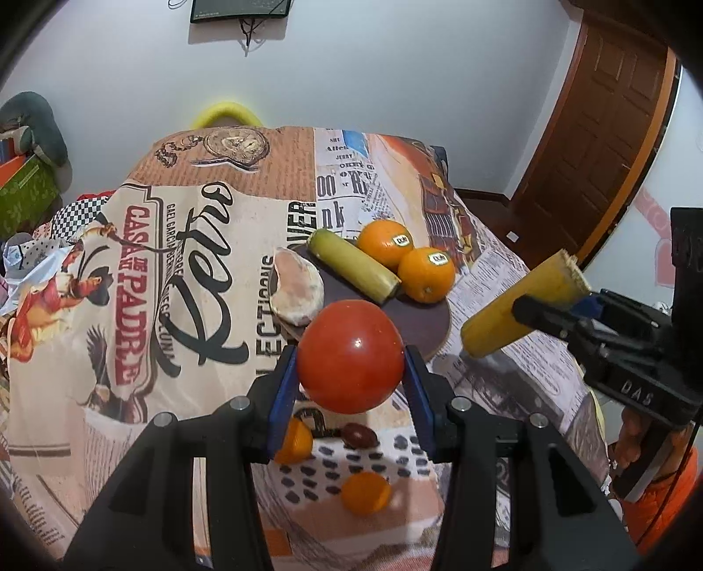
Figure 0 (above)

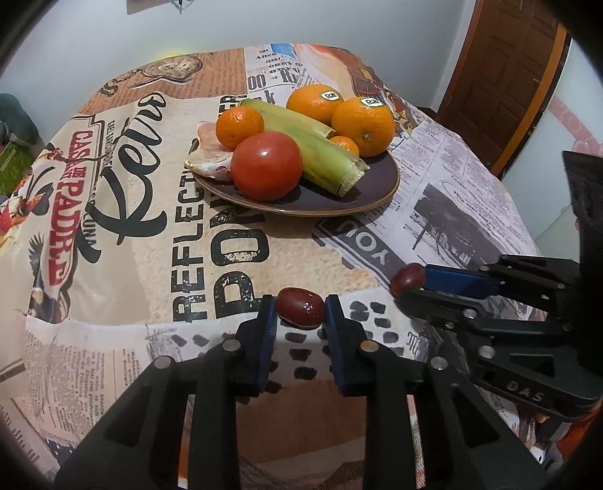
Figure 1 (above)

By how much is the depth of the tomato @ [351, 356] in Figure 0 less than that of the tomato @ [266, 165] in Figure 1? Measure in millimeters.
36 millimeters
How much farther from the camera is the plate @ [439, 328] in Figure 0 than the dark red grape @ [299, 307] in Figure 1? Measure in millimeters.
149 millimeters
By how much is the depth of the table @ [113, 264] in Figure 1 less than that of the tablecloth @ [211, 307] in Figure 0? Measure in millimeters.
110 millimeters
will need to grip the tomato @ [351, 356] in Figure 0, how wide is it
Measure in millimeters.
44 millimeters
